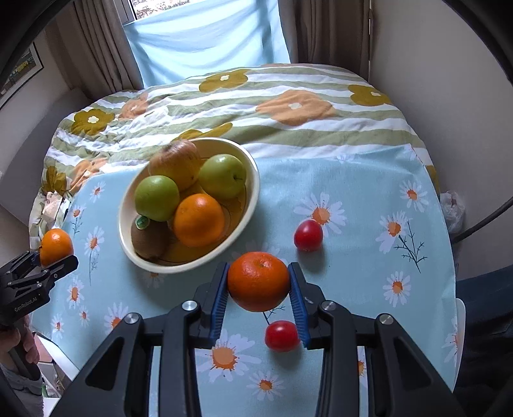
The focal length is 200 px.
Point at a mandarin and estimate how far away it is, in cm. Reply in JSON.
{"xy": [258, 281], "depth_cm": 9.7}
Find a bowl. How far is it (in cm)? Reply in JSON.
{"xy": [253, 180], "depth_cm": 21.7}
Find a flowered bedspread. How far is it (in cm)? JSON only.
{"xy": [289, 106], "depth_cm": 63.6}
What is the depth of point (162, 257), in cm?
21.2
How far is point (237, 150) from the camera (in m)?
0.249
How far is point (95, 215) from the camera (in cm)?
28.2
